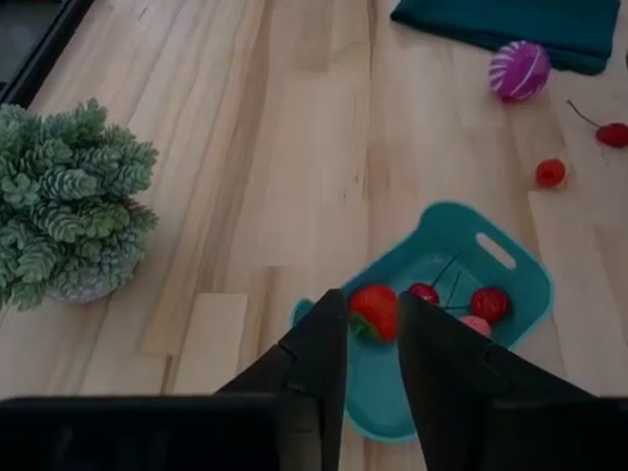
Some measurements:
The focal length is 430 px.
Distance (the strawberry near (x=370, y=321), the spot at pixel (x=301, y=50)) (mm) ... 352
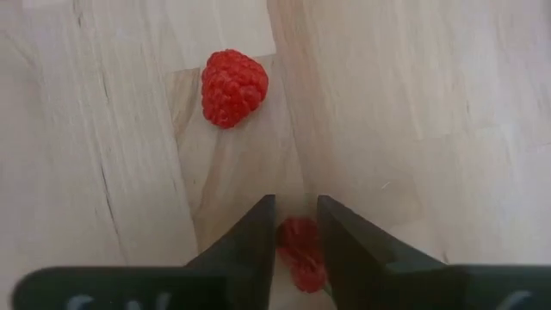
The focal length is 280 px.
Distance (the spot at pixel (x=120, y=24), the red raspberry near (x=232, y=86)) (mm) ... 51
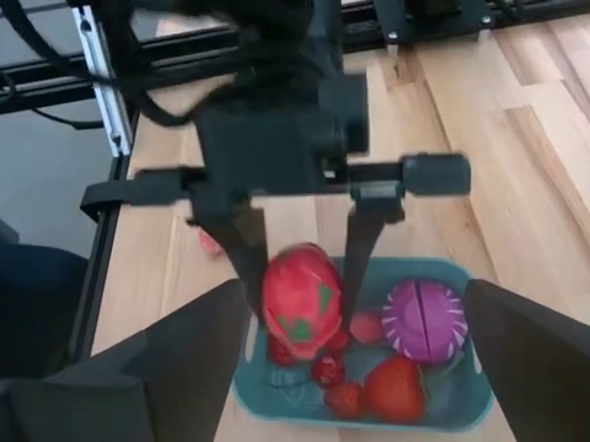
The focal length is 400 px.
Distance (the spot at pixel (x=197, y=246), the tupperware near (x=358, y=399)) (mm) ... 199
